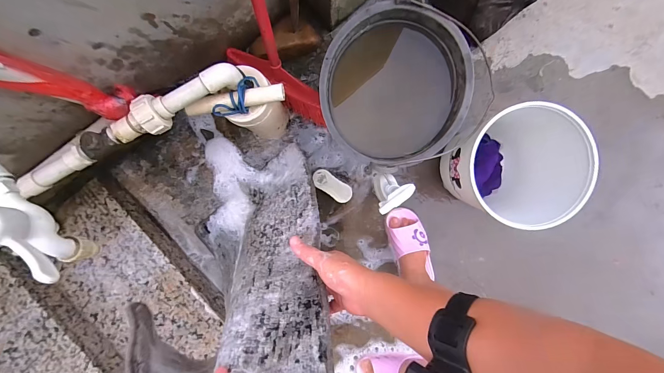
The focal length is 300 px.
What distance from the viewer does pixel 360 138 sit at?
32.53 inches

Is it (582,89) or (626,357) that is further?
(582,89)

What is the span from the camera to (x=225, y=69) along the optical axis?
53.2 cm

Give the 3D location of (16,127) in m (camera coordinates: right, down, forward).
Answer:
(-0.506, -0.095, 0.484)

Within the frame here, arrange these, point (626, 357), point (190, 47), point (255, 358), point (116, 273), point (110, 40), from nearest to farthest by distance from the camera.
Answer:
point (626, 357), point (255, 358), point (110, 40), point (190, 47), point (116, 273)

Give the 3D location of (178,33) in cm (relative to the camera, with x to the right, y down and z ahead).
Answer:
(-28.8, -28.8, 56.8)

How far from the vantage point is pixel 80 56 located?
463 mm

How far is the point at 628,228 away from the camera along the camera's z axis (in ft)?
2.737

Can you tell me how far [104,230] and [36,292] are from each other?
0.186 meters

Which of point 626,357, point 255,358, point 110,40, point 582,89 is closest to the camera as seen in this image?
point 626,357

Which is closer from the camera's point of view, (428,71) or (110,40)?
(110,40)

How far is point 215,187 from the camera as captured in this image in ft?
2.764

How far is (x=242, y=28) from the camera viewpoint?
0.707 meters

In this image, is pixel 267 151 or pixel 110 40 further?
pixel 267 151

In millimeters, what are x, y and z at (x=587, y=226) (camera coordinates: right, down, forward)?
(707, 111, 836)

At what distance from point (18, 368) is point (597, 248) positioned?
1460 millimetres

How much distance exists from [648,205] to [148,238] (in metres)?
1.319

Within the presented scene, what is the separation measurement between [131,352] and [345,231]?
0.577 meters

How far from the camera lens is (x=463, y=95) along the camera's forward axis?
0.604 m

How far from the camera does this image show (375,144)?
81.8 cm

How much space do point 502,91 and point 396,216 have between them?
0.447 meters

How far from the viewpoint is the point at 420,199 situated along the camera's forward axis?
85.7cm

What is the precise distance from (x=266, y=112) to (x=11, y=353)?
30.47 inches
